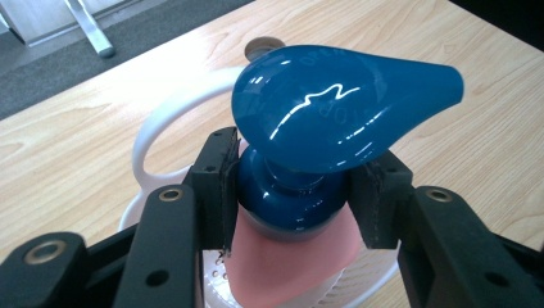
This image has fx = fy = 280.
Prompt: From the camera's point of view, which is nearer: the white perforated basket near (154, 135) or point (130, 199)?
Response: The white perforated basket near (154, 135)

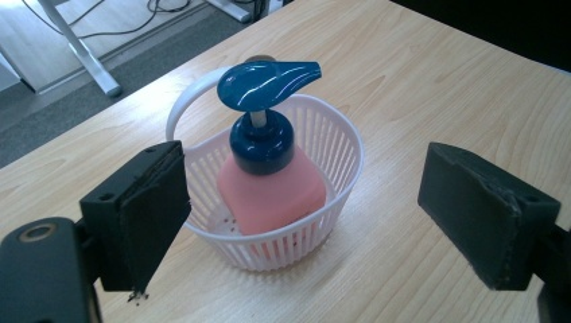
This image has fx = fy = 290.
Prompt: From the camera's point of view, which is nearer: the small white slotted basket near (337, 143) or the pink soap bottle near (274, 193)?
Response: The pink soap bottle

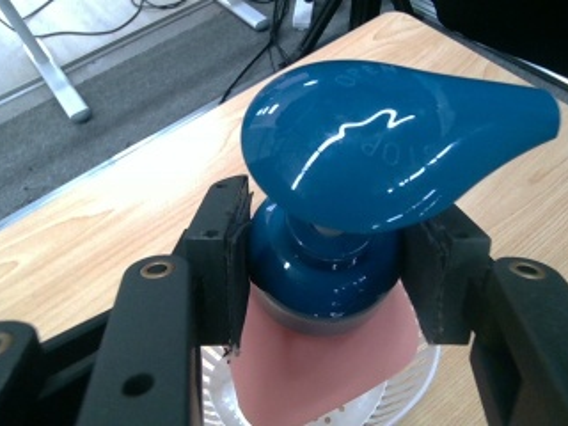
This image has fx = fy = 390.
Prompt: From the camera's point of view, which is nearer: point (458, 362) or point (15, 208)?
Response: Point (458, 362)

